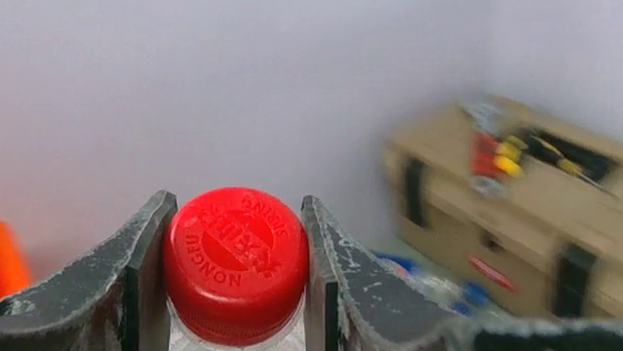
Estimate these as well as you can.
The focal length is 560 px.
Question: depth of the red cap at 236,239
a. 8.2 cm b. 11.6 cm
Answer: b.

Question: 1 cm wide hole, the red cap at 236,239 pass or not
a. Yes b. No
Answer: b.

